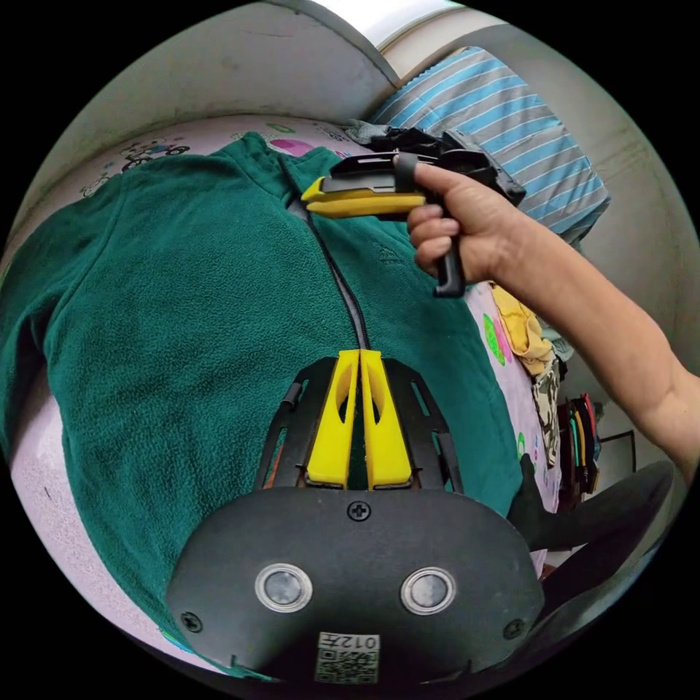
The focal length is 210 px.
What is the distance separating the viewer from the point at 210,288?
12.9 centimetres

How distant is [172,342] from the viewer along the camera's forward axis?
0.103m

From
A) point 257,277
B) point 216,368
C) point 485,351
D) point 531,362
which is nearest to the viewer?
point 216,368

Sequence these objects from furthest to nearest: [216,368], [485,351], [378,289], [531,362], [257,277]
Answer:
1. [531,362]
2. [485,351]
3. [378,289]
4. [257,277]
5. [216,368]

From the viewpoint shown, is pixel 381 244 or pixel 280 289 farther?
pixel 381 244

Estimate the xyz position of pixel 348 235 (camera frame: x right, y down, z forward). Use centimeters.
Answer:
(-0.6, -15.9, 24.2)

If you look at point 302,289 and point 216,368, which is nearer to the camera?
point 216,368

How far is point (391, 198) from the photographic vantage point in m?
0.140

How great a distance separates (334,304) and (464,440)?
230 mm

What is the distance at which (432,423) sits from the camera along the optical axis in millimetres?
80

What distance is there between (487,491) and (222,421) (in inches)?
13.99

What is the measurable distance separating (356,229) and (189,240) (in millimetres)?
210

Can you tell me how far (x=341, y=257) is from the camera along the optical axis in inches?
8.70

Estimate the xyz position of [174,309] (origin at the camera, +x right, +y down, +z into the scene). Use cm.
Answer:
(-12.5, -3.3, 10.9)

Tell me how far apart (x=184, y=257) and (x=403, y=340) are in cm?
23.0

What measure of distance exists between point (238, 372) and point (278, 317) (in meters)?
0.054

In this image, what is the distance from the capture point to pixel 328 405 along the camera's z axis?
0.088 meters

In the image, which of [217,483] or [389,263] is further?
[389,263]

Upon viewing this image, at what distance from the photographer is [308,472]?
64 millimetres

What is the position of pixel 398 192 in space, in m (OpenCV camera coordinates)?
(0.037, -0.135, 0.135)

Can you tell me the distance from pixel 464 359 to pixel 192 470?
13.25 inches

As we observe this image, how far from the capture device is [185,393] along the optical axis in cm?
10.0

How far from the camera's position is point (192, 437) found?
9.2 cm
